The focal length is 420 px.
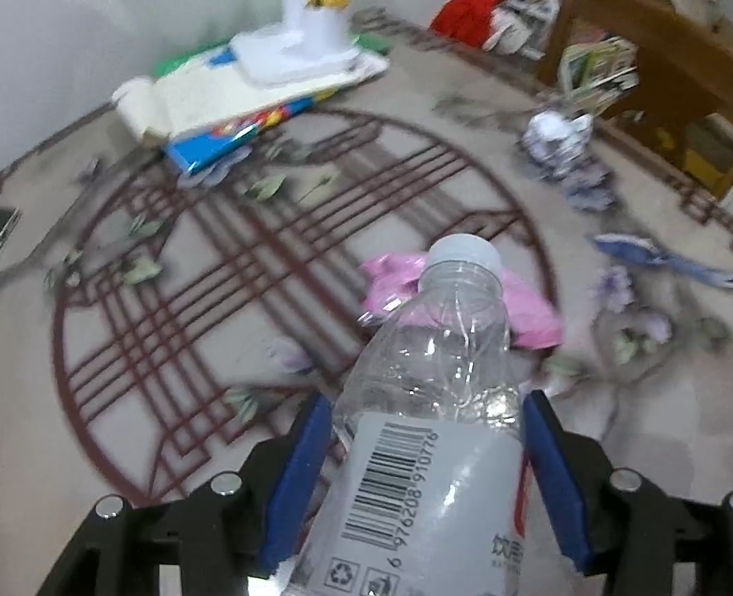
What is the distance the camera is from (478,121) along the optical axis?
0.452 meters

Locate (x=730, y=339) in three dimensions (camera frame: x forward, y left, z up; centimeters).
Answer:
(28.7, -33.8, -4.1)

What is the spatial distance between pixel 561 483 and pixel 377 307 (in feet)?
0.678

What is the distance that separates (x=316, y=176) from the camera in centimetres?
38.6

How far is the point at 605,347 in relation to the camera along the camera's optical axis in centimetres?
28.7

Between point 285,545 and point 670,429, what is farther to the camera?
point 670,429

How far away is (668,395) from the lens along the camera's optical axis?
260mm

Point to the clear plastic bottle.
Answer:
[425, 480]

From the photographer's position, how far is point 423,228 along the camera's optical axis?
1.150 feet

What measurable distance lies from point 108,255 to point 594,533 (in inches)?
15.58

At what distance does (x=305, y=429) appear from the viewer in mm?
100

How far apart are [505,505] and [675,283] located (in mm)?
355

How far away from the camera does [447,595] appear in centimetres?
7.0

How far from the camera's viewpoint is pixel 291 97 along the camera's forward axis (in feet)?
1.396

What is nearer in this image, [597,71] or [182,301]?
[182,301]

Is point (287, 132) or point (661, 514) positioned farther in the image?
point (287, 132)

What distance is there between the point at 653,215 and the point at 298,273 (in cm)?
37.1

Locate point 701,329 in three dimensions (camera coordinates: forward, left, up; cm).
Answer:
(29.4, -29.9, -3.0)
